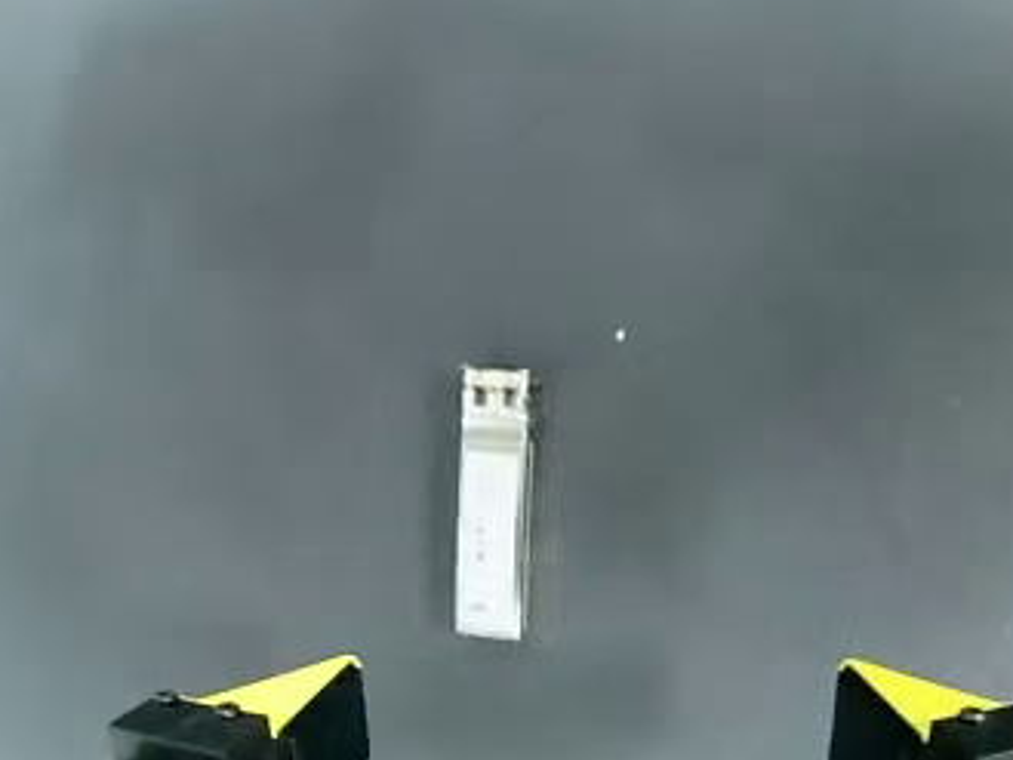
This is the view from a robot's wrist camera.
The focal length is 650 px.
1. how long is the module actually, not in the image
5.6 cm
